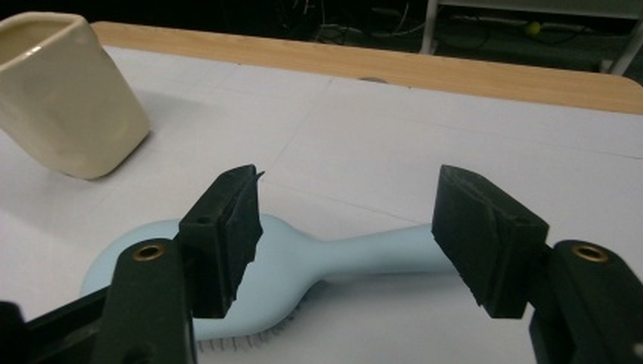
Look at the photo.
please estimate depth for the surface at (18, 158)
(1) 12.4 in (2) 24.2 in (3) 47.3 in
(1)

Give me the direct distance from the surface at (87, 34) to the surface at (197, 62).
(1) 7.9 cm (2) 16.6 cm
(2)

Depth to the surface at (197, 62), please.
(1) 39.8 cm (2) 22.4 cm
(1)

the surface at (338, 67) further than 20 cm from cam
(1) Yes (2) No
(1)

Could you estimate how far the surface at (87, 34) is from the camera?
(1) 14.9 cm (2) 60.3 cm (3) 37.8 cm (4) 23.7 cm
(4)

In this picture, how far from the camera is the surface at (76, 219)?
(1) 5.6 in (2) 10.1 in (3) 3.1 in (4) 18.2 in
(2)

